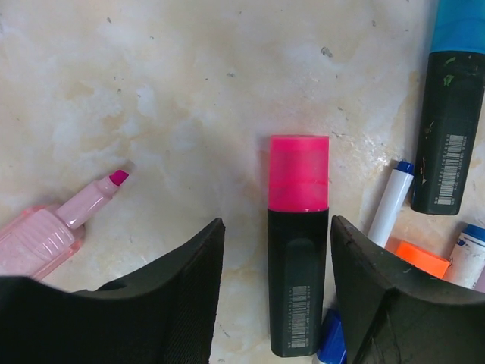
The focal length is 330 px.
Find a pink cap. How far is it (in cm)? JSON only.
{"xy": [297, 151], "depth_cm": 13.6}
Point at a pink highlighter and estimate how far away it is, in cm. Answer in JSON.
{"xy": [25, 250], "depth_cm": 13.2}
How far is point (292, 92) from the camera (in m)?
0.149
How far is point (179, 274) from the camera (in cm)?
8.3
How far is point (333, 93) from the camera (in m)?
0.151
